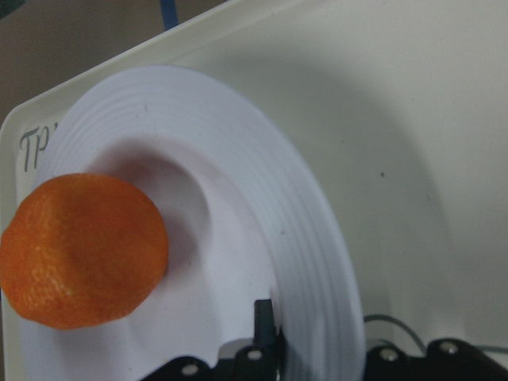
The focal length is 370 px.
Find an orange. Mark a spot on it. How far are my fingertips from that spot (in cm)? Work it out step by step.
Where the fingertips would meet: at (282, 323), depth ~ 16.0 cm
Orange: at (85, 245), depth ~ 15.1 cm
Ahead = object depth - fingertip depth = 15.1 - 16.0 = -0.9 cm
Right of the fingertips ~ -8.2 cm
Down from the fingertips ~ -3.5 cm
Distance = sqrt(ahead**2 + right**2 + down**2) = sqrt((-0.9)**2 + (-8.2)**2 + (-3.5)**2) = 9.0 cm
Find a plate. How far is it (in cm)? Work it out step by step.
Pixel: (240, 190)
Edge pixels: (192, 70), (192, 354)
Size in pixels = 354 - 70 = 284 px
Actual size ~ 10.6 cm
Depth = focal length * actual size / size in pixels = 370 * 10.6 / 284 = 13.8 cm
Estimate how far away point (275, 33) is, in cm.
17.7
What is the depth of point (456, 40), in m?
0.139
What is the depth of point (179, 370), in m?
0.107
